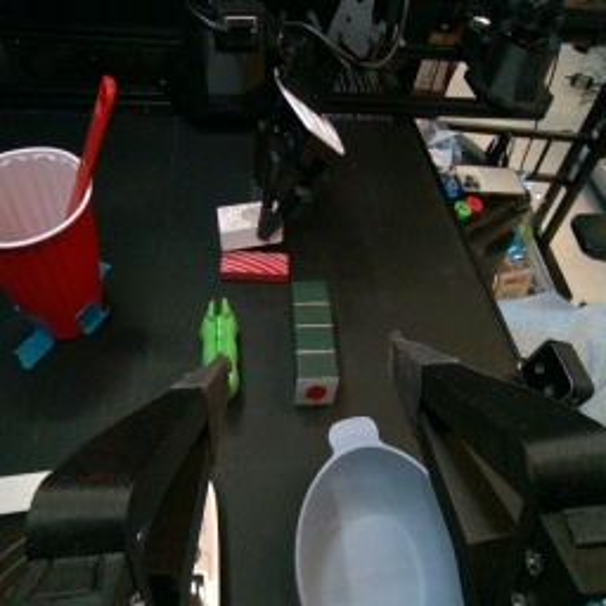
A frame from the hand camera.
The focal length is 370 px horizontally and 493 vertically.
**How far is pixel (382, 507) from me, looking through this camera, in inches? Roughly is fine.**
13 in

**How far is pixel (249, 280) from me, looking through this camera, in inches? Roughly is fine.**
19 in

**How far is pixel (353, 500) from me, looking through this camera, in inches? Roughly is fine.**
12 in

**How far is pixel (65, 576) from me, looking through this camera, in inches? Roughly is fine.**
3 in

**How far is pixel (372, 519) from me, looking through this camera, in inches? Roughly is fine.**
12 in

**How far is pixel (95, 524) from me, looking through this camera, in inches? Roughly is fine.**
3 in

